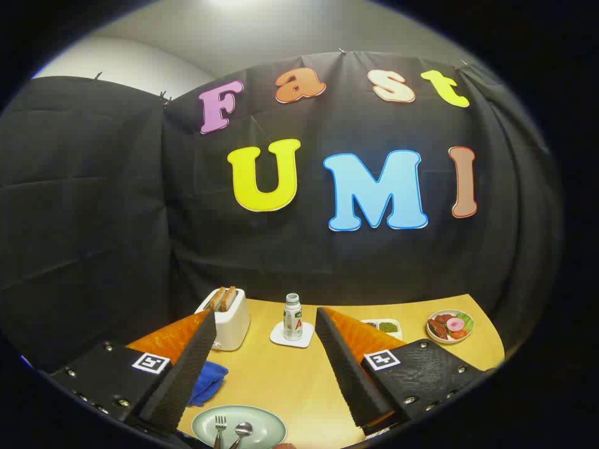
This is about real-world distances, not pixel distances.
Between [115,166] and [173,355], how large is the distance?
72.8 cm

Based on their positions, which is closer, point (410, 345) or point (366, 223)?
point (410, 345)

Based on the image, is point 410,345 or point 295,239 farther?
point 295,239

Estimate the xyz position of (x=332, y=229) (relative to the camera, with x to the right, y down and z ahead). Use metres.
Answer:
(0.096, 0.017, 0.573)

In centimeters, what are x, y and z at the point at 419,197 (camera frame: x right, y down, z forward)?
(35.2, -8.9, 50.1)

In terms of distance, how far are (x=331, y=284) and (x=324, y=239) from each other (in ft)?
0.56

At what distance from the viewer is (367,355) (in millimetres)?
74

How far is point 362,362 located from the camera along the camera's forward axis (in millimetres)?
72

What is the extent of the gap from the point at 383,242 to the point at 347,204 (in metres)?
0.17

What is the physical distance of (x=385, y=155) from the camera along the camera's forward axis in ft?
1.64

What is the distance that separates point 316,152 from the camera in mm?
543

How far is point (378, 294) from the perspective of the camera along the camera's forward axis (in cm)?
59.1

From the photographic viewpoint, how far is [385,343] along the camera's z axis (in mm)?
85

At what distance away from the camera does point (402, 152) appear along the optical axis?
486 millimetres

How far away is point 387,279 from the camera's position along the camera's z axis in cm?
57.4

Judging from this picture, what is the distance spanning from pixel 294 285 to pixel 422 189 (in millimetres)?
536

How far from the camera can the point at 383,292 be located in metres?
0.59

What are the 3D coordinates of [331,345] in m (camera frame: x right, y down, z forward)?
(0.024, 0.085, 0.102)

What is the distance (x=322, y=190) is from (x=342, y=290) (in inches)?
14.43

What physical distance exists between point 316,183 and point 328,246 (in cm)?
21.5
